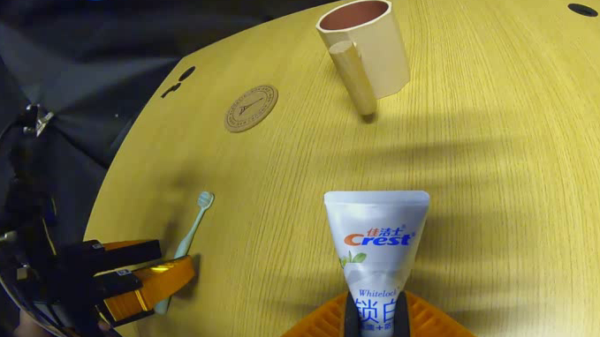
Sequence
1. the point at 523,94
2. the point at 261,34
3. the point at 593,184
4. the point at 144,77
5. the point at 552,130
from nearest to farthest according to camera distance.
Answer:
the point at 593,184
the point at 552,130
the point at 523,94
the point at 261,34
the point at 144,77

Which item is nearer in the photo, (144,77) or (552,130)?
(552,130)

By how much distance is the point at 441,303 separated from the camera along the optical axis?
15.8 centimetres

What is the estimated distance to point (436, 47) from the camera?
0.980 ft

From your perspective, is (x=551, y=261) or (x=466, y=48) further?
(x=466, y=48)

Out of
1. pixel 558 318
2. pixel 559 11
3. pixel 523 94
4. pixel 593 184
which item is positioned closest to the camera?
pixel 558 318

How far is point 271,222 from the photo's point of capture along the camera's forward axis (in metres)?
0.269

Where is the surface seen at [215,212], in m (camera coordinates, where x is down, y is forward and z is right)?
(0.056, 0.317, -0.100)

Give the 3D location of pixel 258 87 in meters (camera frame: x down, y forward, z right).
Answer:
(-0.140, 0.426, -0.070)

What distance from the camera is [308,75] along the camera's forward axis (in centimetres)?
38.2

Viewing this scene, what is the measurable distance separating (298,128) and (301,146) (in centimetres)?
3.1

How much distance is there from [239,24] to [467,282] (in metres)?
0.741

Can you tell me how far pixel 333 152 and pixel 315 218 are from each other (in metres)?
0.077

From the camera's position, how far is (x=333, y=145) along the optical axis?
11.18 inches

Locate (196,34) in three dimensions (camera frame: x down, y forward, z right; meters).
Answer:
(-0.404, 0.668, -0.309)

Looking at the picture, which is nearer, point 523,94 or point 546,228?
point 546,228

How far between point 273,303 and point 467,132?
24.2 centimetres

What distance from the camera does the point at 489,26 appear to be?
10.93 inches

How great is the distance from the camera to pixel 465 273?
16.0 cm

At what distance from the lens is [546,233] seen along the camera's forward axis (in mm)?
140

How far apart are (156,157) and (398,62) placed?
43.7cm

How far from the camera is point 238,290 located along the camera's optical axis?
24.6cm

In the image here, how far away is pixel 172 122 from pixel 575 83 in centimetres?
63.9
